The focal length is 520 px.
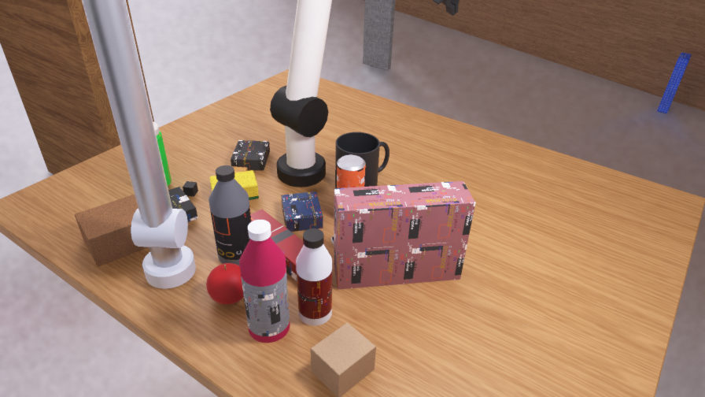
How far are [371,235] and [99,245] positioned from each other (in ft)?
1.551

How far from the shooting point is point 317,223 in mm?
1008

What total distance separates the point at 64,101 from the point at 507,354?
5.884ft

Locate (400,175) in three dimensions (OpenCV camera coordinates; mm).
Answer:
(108, -53, 1181)

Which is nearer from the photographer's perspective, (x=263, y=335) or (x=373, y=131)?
(x=263, y=335)

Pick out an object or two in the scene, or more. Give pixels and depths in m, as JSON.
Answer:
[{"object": "box", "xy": [108, 230], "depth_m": 0.901}, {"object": "cube", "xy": [190, 188], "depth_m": 1.083}, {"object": "bottle", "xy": [230, 216], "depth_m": 0.861}]

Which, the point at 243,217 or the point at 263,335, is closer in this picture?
the point at 263,335

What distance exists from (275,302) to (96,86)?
134.4 cm

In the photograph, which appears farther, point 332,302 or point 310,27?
point 310,27

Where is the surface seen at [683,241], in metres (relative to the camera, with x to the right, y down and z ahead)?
(0.645, 0.084, 1.014)

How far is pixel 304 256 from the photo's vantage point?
0.754 m

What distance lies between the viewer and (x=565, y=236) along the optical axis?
1016mm

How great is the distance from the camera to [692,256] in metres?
1.960

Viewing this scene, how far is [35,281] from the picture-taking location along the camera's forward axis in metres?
1.769

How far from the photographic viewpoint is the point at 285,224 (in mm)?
1013

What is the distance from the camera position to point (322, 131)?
1342 mm

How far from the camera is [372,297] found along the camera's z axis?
2.864ft

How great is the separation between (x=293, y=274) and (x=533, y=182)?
23.72 inches
